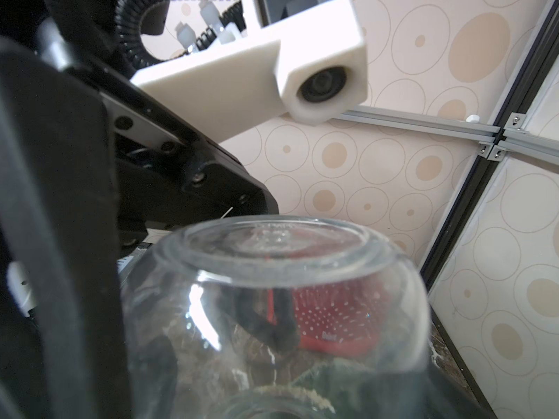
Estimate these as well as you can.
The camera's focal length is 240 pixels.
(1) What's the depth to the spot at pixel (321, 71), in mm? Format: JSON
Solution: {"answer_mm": 84}
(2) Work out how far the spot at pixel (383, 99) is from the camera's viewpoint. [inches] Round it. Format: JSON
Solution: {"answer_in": 19}
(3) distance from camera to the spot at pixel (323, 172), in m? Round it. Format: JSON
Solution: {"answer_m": 0.57}
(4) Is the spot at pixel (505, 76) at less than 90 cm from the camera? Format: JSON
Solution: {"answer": true}
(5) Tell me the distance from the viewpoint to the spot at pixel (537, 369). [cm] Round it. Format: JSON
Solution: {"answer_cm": 41}
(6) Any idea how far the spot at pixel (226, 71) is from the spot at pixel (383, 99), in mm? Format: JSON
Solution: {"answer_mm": 500}
